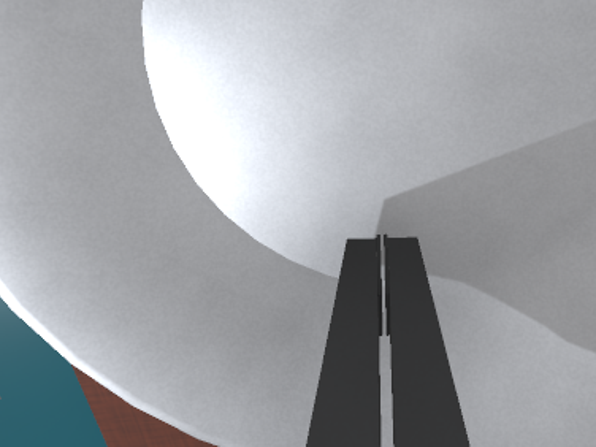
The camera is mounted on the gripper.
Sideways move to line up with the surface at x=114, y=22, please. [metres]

left by 0.054

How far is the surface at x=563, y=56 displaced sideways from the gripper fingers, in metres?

right by 0.037

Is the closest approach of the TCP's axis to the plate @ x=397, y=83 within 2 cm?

No

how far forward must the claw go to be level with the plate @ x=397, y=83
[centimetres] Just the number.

1.9

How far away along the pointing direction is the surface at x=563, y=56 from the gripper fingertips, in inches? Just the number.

0.8

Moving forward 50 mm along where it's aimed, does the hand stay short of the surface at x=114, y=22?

No

